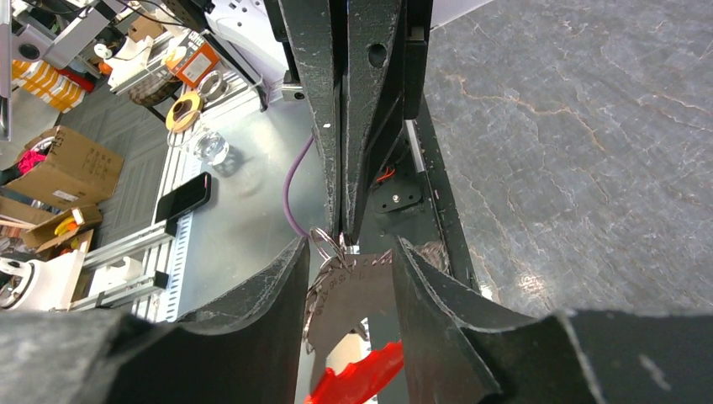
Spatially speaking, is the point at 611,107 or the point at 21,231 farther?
the point at 21,231

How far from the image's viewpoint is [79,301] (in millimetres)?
728

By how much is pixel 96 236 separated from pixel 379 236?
2648 mm

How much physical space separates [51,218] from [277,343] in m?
3.091

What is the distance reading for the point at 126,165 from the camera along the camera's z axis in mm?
2730

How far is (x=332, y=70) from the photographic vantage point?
0.479 ft

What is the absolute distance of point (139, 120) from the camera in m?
2.994

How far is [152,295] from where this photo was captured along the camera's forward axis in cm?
66.2

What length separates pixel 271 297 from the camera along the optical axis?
0.283 ft

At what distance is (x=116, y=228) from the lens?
2.372m

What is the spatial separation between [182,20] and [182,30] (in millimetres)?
738

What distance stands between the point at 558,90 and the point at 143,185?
2639mm

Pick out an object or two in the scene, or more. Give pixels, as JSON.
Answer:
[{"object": "key", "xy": [355, 290]}]

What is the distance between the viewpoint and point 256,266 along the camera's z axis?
586 millimetres

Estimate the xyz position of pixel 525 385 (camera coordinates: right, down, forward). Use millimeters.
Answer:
(19, 20, 40)

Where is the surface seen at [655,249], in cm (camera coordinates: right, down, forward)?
(30.1, 4.7, 36.0)

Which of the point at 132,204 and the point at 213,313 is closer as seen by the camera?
the point at 213,313

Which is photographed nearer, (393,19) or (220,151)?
(393,19)
